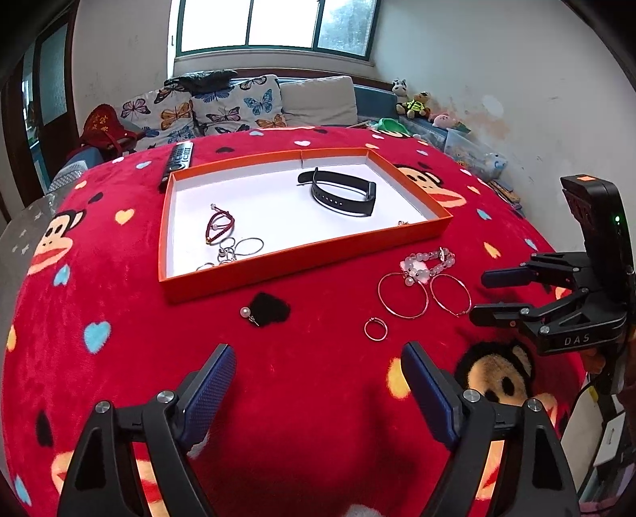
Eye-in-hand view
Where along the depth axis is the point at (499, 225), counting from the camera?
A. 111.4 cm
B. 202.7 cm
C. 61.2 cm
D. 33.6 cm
D. 33.6 cm
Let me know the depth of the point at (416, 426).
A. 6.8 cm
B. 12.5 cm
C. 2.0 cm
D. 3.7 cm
B. 12.5 cm
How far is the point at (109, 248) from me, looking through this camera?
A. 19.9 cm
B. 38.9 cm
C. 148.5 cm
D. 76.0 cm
A. 19.9 cm
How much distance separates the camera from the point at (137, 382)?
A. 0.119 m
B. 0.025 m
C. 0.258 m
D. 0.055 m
A. 0.119 m
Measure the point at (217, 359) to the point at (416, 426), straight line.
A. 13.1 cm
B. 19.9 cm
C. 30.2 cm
A. 13.1 cm
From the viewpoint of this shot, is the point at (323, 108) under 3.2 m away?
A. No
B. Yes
B. Yes
